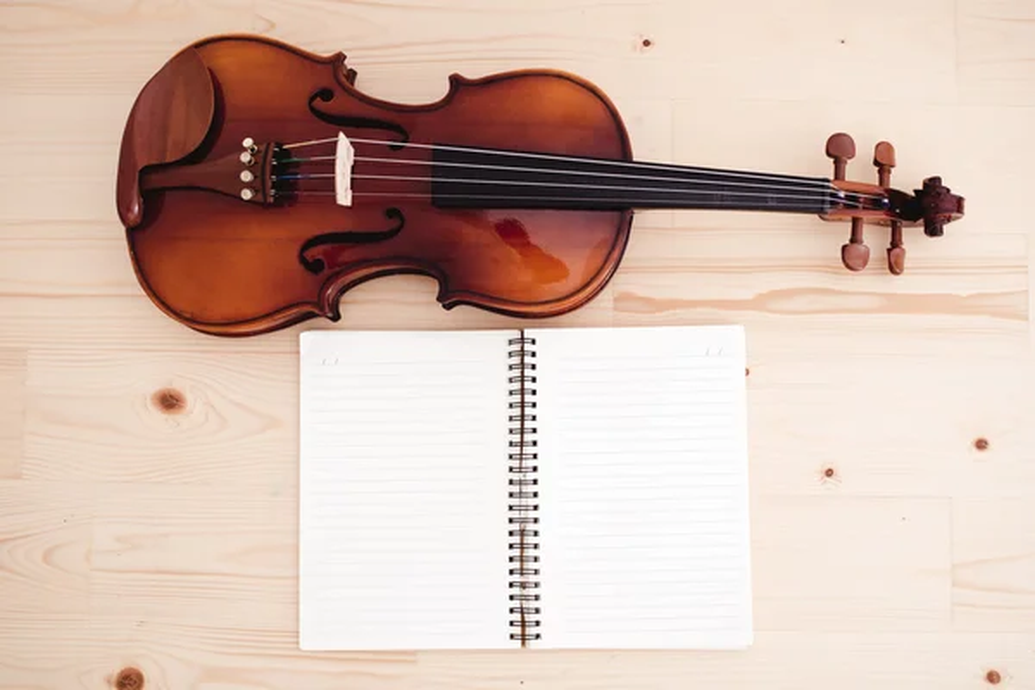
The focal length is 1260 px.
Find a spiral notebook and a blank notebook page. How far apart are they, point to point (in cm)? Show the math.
Spiral notebook: pixel (526, 489), depth: about 86.7 cm
Blank notebook page: pixel (642, 489), depth: about 87.1 cm
Gap across the image: about 8.0 cm
Depth gap = 87.1 - 86.7 = 0.4 cm
Total distance = sqrt(gap across the image^2 + depth gap^2) = sqrt(8.0^2 + 0.4^2) = 8.0 cm
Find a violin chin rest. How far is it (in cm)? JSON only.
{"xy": [164, 126], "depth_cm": 81.1}
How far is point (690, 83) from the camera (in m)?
0.888
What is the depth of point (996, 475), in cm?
87.9
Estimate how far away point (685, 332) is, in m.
0.873
